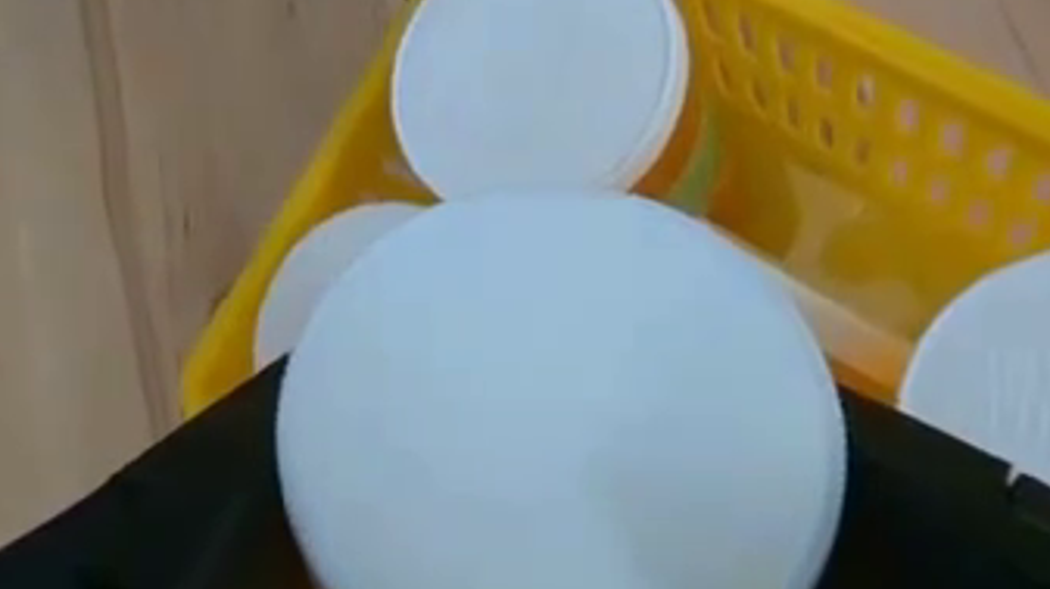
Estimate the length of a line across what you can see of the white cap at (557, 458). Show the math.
Actual size ~ 4.4 cm
Edge pixels: (278, 458), (842, 458)
Size in the image = 842 - 278 = 564 px
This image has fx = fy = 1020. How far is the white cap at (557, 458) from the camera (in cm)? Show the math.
Distance = focal length * actual size / size in the image = 1020 * 4.4 / 564 = 8.0 cm
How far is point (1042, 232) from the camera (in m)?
0.14
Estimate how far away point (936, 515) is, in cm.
6.9
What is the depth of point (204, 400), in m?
0.18
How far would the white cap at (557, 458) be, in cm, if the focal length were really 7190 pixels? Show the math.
Distance = focal length * actual size / size in the image = 7190 * 4.4 / 564 = 56.1 cm
